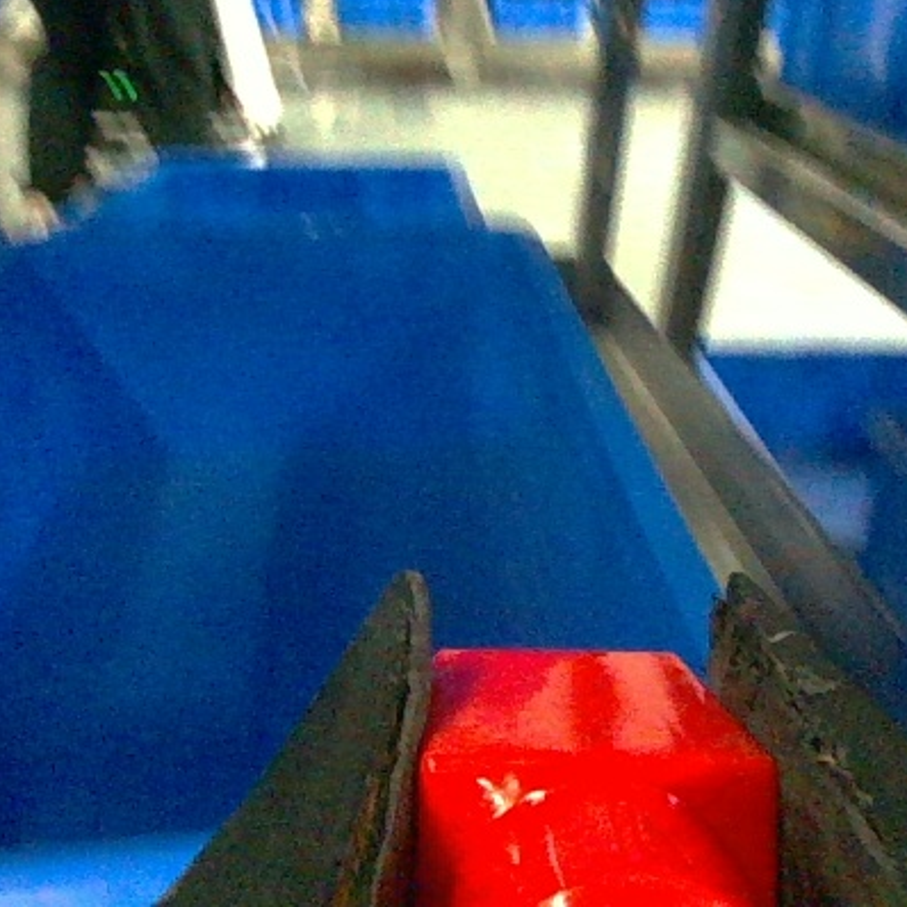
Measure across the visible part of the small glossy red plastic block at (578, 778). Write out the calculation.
Real size ~ 3.0 cm
Opposite edges: (420, 778), (778, 778)
Size in pixels = 778 - 420 = 358 px
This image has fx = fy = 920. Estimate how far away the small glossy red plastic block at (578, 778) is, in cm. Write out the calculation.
Depth = focal length * real size / size in pixels = 920 * 3.0 / 358 = 7.7 cm
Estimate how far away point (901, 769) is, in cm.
6.9
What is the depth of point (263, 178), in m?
1.007
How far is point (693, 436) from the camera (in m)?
0.755
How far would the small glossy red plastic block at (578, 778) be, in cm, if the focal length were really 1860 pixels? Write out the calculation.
Depth = focal length * real size / size in pixels = 1860 * 3.0 / 358 = 15.6 cm
